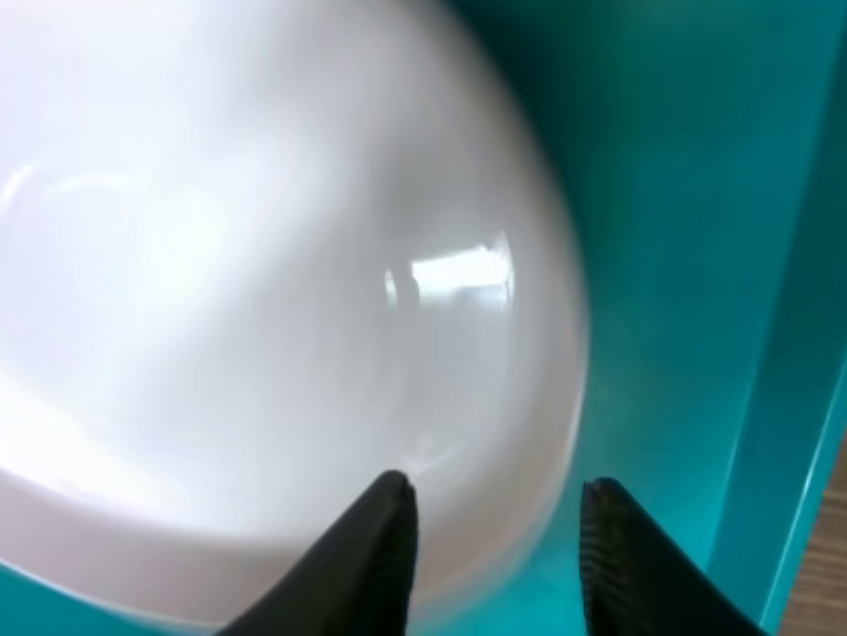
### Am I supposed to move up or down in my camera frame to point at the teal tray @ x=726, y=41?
up

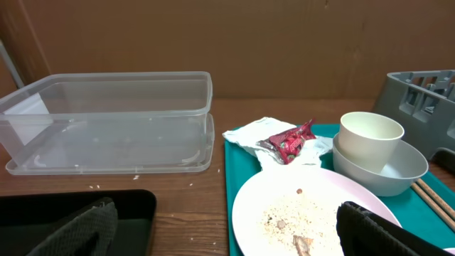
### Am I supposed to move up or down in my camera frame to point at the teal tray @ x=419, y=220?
down

